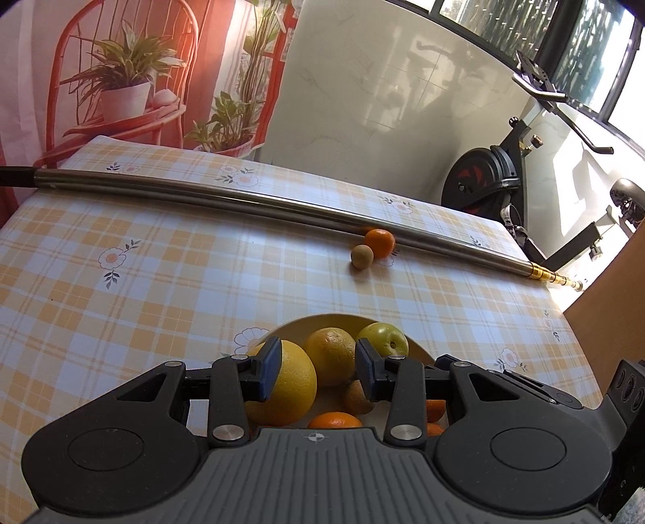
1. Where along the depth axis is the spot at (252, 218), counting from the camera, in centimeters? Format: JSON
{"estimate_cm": 36.4}
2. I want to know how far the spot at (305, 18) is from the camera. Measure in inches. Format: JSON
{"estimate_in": 36.6}
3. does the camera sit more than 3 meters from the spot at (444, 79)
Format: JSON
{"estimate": false}
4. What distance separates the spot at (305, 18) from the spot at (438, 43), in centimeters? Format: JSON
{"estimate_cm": 62.0}
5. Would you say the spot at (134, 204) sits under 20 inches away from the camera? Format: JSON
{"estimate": true}
